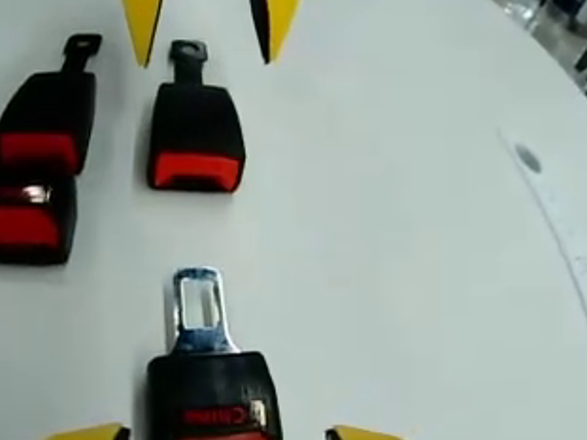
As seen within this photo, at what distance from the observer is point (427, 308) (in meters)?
0.23

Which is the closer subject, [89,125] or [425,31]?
[89,125]

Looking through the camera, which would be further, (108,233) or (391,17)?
(391,17)

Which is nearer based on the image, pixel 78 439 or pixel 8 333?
pixel 78 439

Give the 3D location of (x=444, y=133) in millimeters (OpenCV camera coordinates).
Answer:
(142, -79, 348)

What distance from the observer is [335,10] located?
17.44 inches

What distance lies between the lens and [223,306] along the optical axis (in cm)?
18.2

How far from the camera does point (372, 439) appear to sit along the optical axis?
3.70 inches

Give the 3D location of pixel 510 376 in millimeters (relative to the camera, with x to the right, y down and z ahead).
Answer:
(146, 96, 219)

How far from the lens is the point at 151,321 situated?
16.7 centimetres

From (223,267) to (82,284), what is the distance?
0.229ft

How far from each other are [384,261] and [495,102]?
343 mm

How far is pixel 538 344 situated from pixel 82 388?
29.0 centimetres

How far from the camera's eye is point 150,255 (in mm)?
185

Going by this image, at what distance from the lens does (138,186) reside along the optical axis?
0.21 metres

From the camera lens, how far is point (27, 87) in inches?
7.34

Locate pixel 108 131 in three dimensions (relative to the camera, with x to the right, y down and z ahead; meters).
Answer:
(-0.111, -0.056, 0.222)

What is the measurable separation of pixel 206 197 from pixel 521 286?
239 millimetres

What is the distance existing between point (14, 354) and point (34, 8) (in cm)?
32.8

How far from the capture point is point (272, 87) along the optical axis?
11.71 inches

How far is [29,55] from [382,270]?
11.75 inches

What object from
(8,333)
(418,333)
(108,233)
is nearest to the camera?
(8,333)

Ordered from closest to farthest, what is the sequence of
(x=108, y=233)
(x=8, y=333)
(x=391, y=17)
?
(x=8, y=333), (x=108, y=233), (x=391, y=17)
